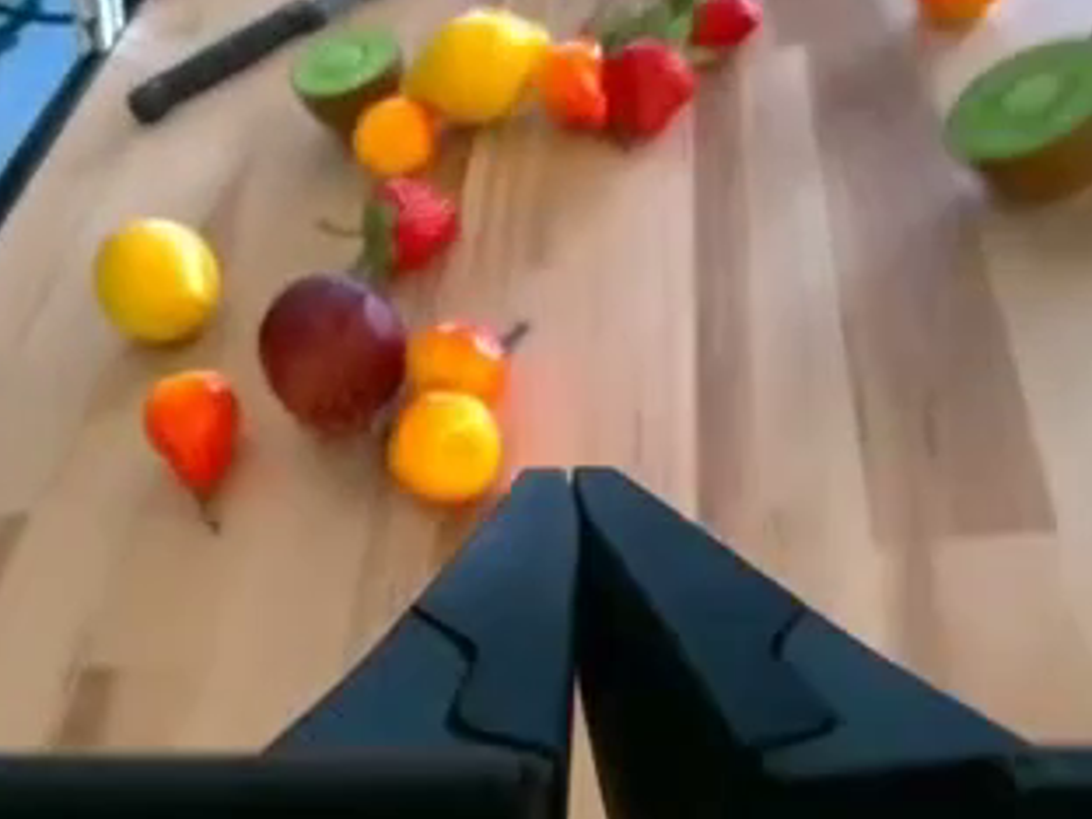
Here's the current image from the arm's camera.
Checking: how far is the red strawberry @ (645, 71) from the small red fruit @ (194, 400) in millimeters? Return JSON.
Answer:
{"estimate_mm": 199}
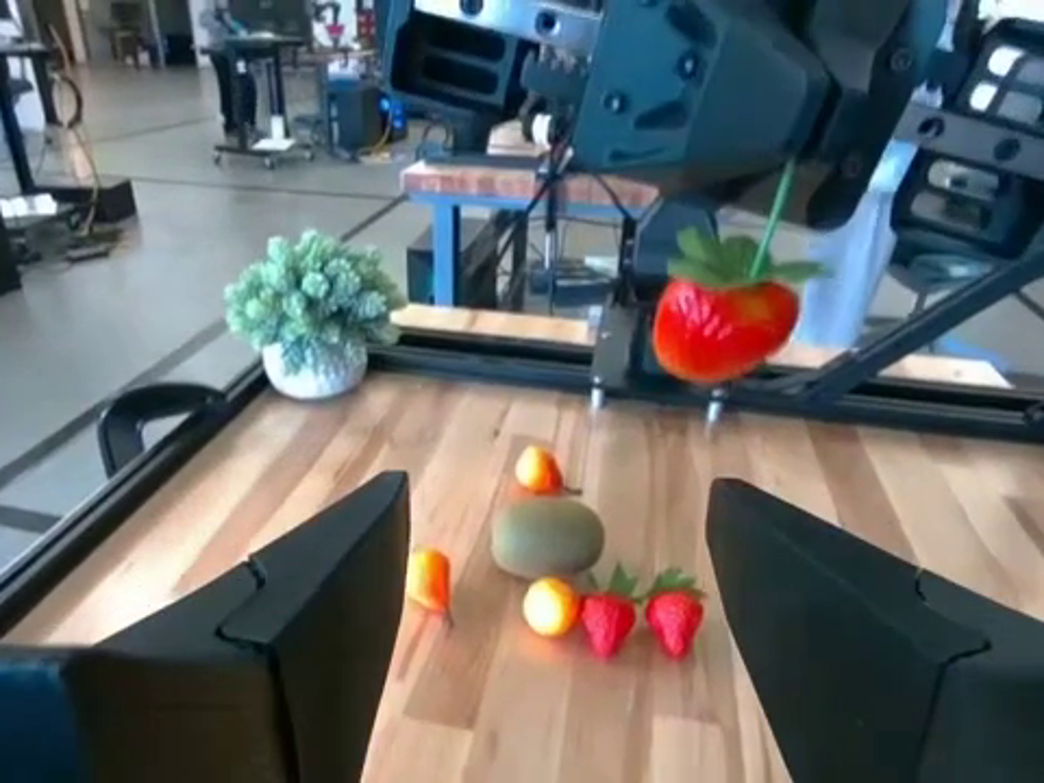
Checking: how far is the red strawberry @ (675, 597) from the fruit @ (549, 601) in millimeters? Return JSON.
Answer:
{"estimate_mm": 73}
